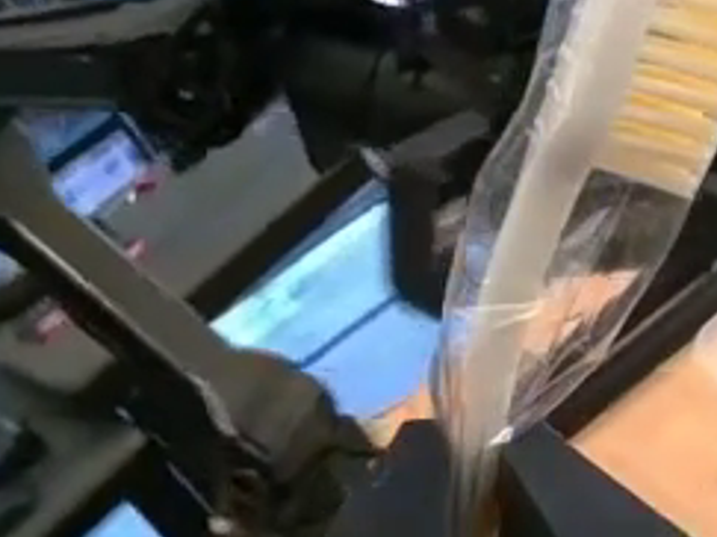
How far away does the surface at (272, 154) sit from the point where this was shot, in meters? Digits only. 1.178
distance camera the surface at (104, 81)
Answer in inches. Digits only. 16.3
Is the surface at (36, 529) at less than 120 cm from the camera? yes
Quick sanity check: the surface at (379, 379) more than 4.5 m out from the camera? no
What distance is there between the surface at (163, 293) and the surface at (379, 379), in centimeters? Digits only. 216.5
